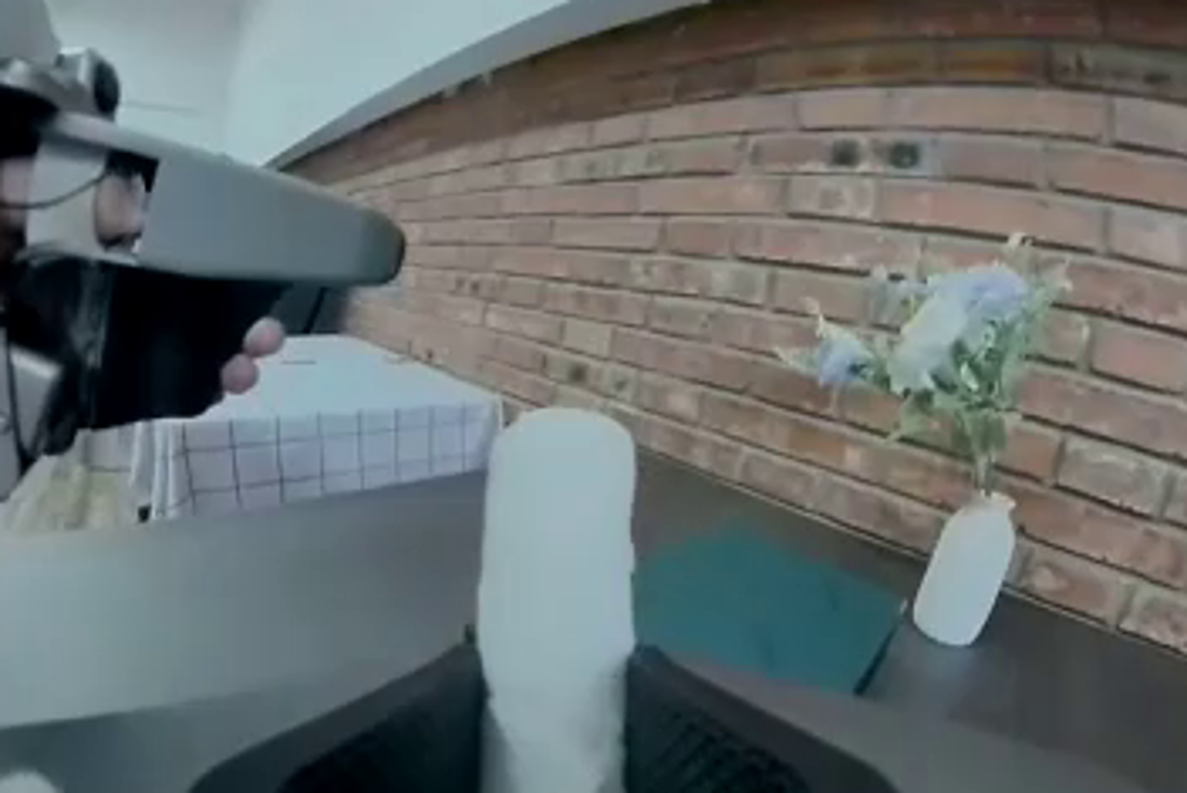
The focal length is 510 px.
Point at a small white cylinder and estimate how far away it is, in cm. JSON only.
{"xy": [558, 575], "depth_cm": 10.0}
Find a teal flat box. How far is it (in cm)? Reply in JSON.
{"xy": [770, 602], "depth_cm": 27.0}
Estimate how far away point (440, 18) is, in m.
0.877
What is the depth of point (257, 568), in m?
0.335
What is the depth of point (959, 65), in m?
0.401
